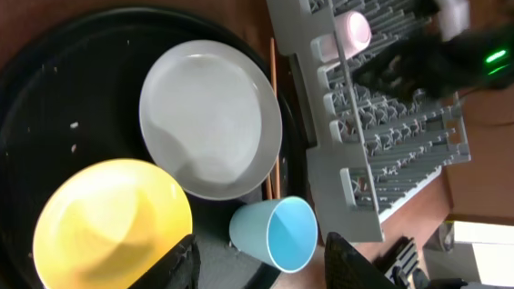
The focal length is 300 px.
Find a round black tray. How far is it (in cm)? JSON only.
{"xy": [70, 81], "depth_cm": 26.8}
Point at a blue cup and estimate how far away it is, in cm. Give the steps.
Pixel: (291, 234)
Edge pixels: (239, 209), (315, 246)
Size in pixels = √((315 − 239)² + (246 − 209)²) = 85 px
True size ≈ 9.6 cm
Depth = focal length × true size ÷ size in pixels = 300 × 9.6 ÷ 85 = 33.9 cm
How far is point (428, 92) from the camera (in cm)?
30.1
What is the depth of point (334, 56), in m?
0.411
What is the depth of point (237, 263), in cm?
36.1
